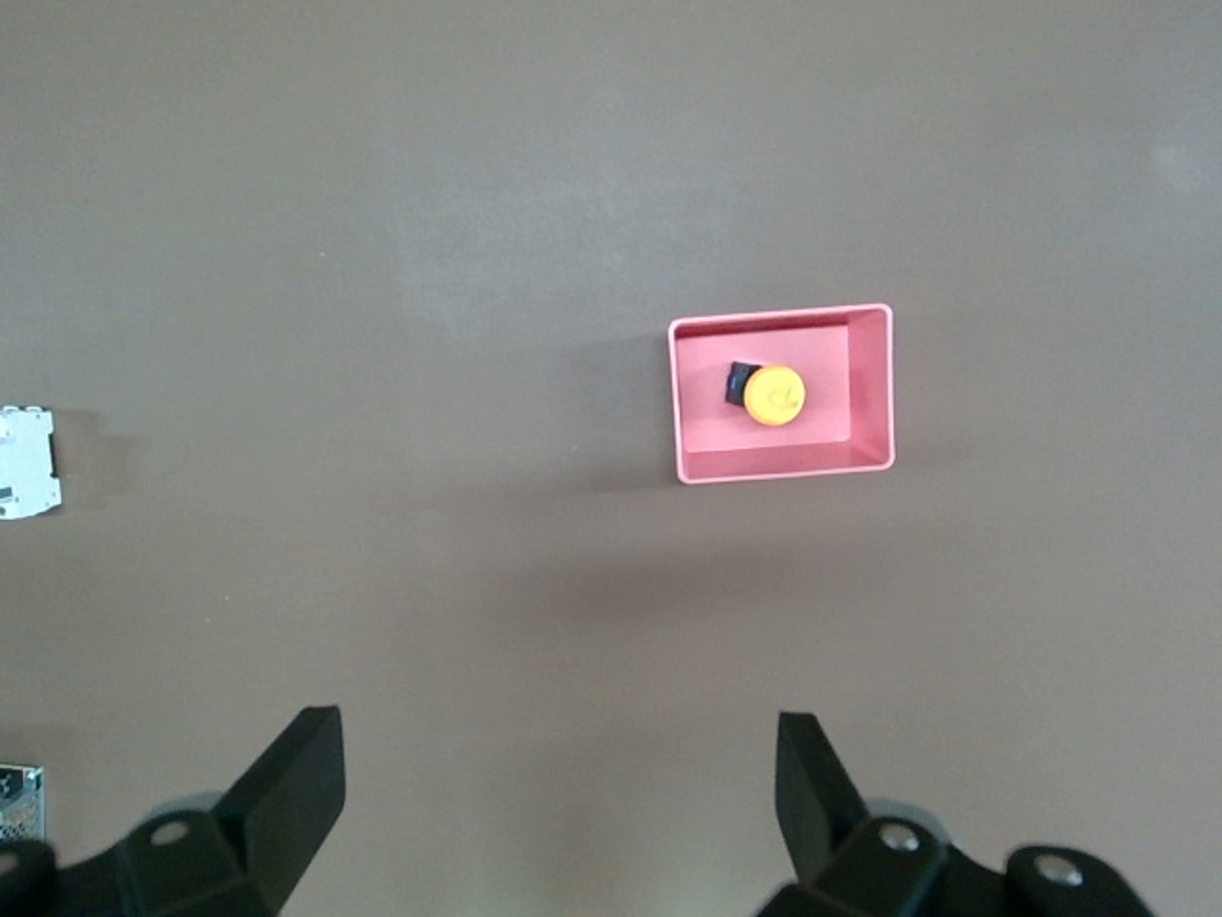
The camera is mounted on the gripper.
which way must the pink bin located at [837, 348] travel sideways to end up centred in the photo?

Left.

Check this for me: is the yellow button located at [774, 396] wider than 2 cm? Return a boolean.

True

